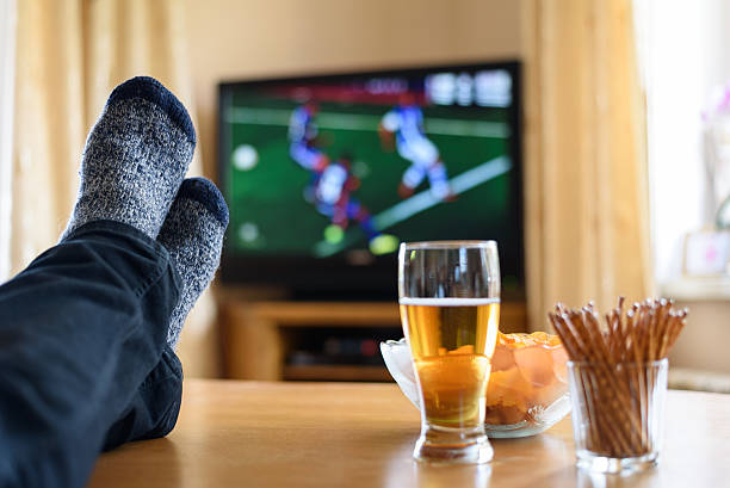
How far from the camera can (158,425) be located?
642 millimetres

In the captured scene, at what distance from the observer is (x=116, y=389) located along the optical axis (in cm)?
50

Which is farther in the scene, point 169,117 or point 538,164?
point 538,164

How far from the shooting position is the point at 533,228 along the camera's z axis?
2344mm

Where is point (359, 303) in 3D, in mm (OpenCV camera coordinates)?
(-17, 188, 2537)

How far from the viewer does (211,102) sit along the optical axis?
2.90 metres

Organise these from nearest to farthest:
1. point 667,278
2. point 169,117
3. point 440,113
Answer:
point 169,117
point 667,278
point 440,113

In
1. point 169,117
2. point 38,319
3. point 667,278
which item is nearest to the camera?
point 38,319

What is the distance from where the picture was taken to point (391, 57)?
9.70 ft

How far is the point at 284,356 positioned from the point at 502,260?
76 cm

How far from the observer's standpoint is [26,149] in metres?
2.21

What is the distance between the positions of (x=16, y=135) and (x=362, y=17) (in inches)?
52.1

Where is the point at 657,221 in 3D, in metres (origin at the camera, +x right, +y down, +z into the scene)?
(0.79, -0.06, 2.17)

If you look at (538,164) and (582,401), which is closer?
(582,401)

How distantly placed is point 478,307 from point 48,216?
2002mm

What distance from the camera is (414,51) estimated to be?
2955mm

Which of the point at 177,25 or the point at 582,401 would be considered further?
the point at 177,25

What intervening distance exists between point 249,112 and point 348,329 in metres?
0.80

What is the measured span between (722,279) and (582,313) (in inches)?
65.3

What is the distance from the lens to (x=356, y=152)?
104 inches

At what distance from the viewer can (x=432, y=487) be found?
49cm

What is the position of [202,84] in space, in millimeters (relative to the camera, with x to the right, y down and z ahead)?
(-587, -576, 2908)

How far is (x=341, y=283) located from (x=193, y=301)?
185cm
